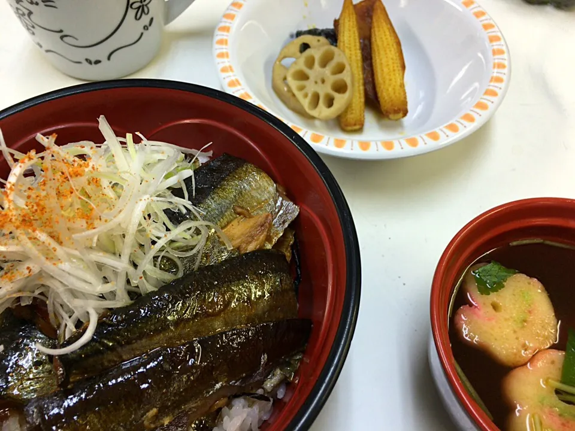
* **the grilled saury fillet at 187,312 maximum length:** 9.8cm.
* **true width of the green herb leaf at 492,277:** 1.2cm.
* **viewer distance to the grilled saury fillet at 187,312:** 23.8cm.
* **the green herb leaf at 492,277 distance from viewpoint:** 26.5cm.
